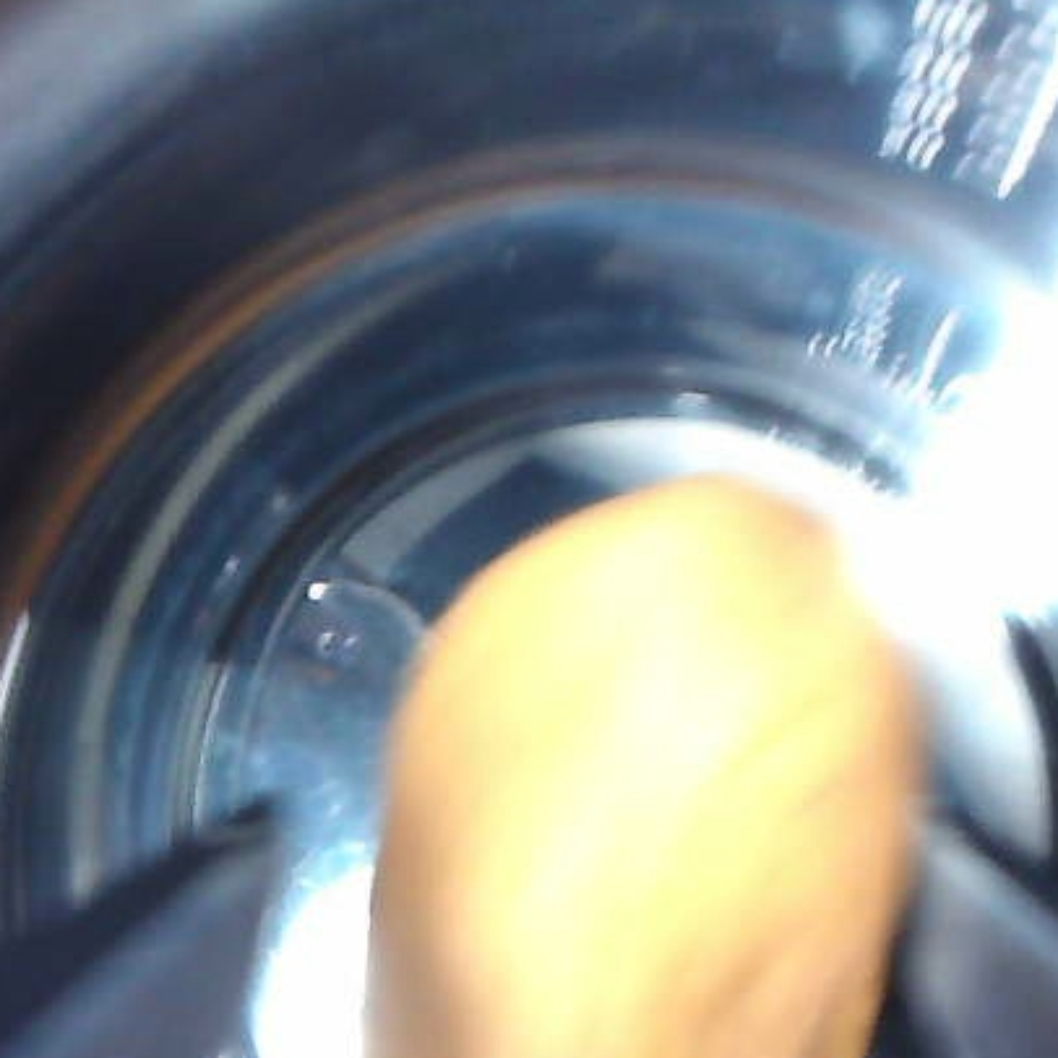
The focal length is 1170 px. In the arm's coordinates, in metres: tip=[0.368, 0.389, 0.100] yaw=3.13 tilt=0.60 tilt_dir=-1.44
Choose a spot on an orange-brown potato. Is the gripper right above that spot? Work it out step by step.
Orange-brown potato: pixel (650, 757)
Going straight down, the gripper lands at: (593, 820)
Error right in the image ≈ 0.008 m
Error up in the image ≈ 0.004 m
Image right, in the arm's axes = (cos(yaw), sin(yaw)) = (cos(3.13), sin(3.13)) = (-1.000, 0.012)
Image up, in the arm's axes = (-sin(yaw), cos(yaw)) = (-0.012, -1.000)
Move = error right × image right + error up × image up = 0.008 × (-1.000, 0.012) + 0.004 × (-0.012, -1.000) = (-0.008, -0.004) m
New position = tip + move = (0.368, 0.389) + (-0.008, -0.004) = (0.360, 0.385) m
Length of the move = √((-0.008)² + (-0.004)²) = 0.009 m
Lined up (within 0.02 m)? 0.009 < 0.02, so yes
